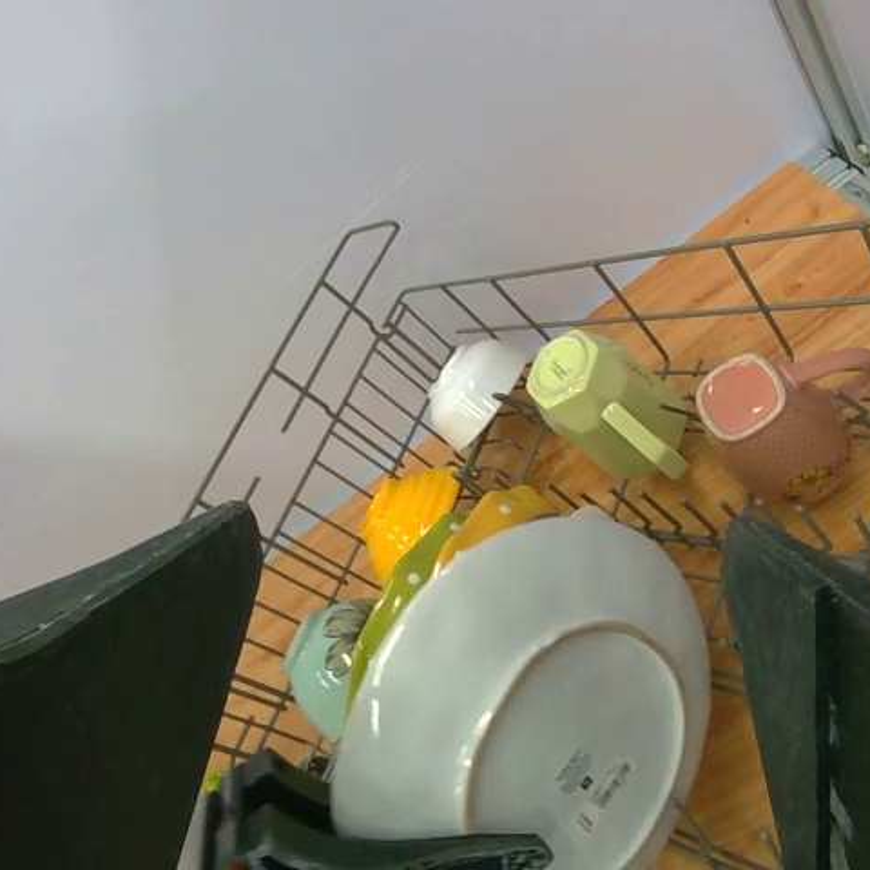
whats the distance to the white bowl near x=528, y=711 from the gripper fingers
Give it in millimetres. No need to be exact. Digits only.
199
Along the direction of approach, how far does the pink mug lie ahead of the tips? Give it in millimetres. No need to be exact. Digits only.
202
What's the horizontal offset of the pink mug from the tool tip in this view? Give it in millimetres. No need to be exact. Digits only. Count right as positive.
+154
